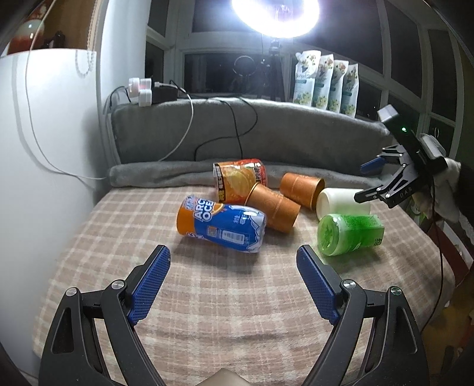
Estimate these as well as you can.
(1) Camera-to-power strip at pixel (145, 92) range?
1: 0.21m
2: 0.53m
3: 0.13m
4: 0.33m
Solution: 4
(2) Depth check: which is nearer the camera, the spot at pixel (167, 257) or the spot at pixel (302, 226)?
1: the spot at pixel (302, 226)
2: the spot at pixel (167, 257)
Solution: 2
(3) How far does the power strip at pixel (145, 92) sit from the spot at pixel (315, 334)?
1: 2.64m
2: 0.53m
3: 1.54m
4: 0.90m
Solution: 2
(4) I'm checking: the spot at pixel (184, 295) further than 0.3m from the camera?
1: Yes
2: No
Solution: 2
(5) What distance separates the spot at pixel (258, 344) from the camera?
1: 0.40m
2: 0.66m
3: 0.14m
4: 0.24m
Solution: 3
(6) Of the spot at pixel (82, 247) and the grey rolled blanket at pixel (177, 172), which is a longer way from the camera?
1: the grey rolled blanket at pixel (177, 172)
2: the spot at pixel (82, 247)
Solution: 1
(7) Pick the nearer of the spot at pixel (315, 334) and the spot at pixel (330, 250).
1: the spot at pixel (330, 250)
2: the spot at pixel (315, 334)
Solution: 2
